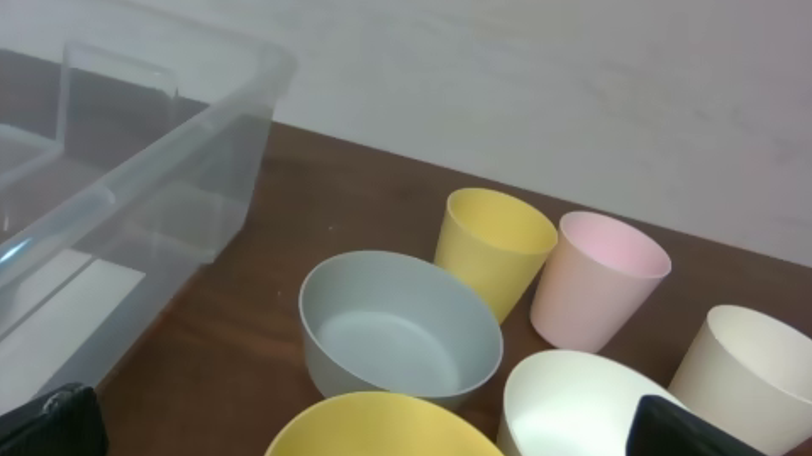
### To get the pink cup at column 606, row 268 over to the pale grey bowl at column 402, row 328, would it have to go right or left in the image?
left

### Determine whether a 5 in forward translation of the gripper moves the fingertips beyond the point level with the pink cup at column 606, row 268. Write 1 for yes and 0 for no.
0

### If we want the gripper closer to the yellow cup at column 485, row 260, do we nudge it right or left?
right

